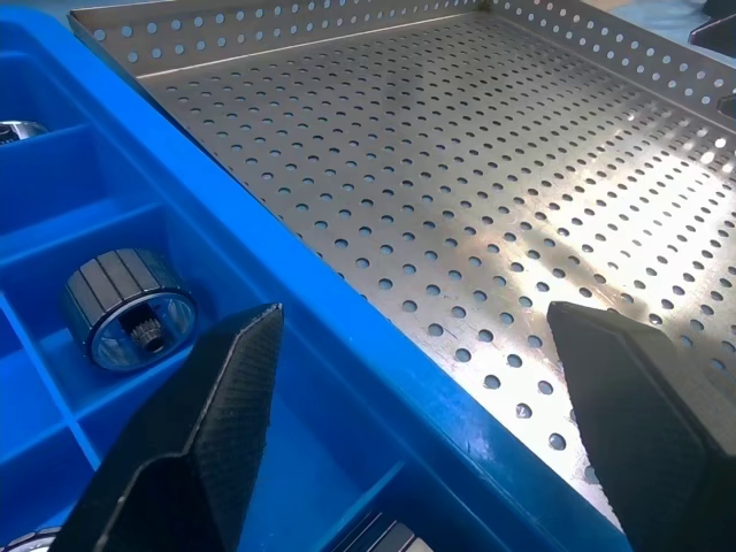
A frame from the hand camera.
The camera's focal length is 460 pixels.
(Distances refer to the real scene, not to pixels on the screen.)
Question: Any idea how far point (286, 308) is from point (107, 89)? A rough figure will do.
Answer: 11 cm

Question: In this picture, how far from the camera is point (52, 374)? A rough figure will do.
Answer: 11 cm

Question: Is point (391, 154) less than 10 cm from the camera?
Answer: no

